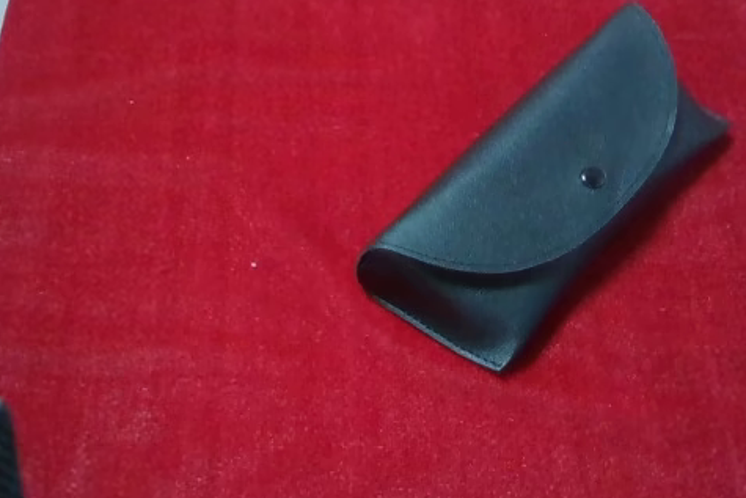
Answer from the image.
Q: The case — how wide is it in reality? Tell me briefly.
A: About 6.6 cm across.
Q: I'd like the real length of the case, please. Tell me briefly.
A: Approximately 15.6 cm.
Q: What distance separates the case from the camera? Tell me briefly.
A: Roughly 38.1 cm.
